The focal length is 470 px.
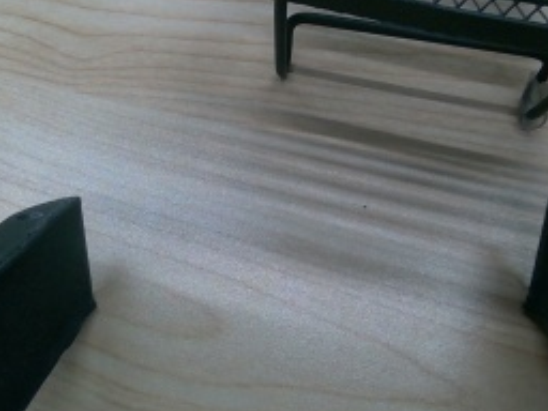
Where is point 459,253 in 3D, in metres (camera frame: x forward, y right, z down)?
(0.101, 0.040, 0.010)

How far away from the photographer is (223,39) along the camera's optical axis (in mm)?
127

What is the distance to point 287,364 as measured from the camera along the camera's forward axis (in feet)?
0.301

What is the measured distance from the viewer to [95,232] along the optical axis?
4.07 inches

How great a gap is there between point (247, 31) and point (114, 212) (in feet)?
0.205

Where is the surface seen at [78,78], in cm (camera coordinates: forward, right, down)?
(12.1, -5.2, -3.4)

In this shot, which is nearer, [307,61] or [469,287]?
[469,287]

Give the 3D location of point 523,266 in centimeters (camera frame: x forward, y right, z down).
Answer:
(10.0, 5.3, 1.3)

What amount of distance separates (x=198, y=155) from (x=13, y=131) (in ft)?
0.155

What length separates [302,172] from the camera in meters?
0.110

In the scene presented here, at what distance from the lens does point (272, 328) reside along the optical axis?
9.5 centimetres

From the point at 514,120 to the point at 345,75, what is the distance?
0.044 m

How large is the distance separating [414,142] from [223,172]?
0.047 m

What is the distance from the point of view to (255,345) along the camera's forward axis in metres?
0.093

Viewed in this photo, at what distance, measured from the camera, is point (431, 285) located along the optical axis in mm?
98

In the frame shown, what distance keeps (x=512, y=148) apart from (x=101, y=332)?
0.102 m

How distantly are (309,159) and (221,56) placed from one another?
3.9 centimetres

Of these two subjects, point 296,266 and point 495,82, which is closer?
point 296,266

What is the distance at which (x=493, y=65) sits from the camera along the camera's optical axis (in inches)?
4.84

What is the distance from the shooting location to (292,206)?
4.17 inches

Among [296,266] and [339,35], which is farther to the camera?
[339,35]
